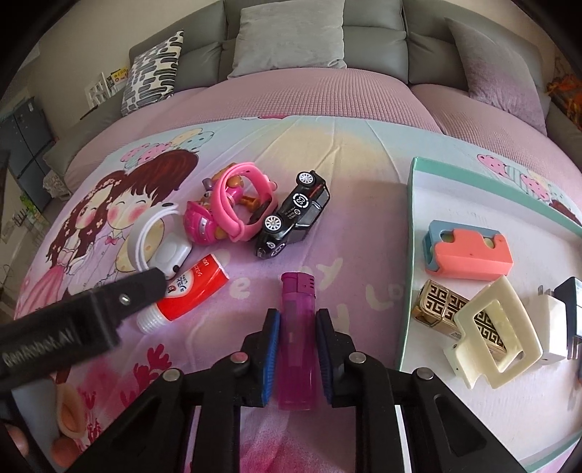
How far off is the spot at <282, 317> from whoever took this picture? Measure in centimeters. 12.2
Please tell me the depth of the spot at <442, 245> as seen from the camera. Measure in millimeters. 117
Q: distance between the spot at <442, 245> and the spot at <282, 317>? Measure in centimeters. 10.7
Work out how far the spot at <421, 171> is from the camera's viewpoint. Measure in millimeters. 159
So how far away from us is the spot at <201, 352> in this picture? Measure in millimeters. 124
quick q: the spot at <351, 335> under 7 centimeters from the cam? no
